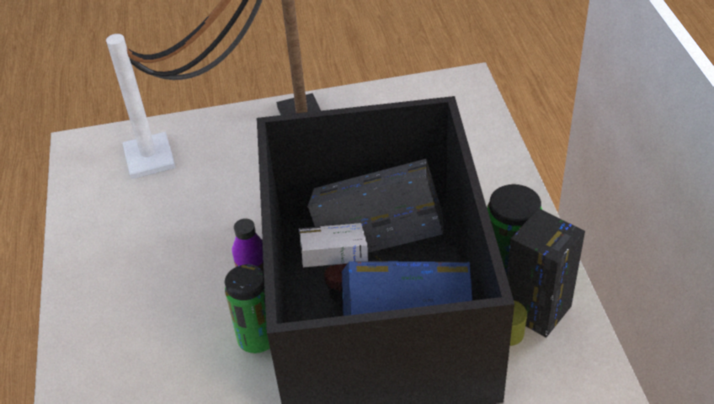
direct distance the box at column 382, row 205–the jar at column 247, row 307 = 24 centimetres
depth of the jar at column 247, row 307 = 128 centimetres
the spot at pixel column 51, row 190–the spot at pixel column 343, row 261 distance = 63 centimetres
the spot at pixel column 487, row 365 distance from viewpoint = 121 centimetres
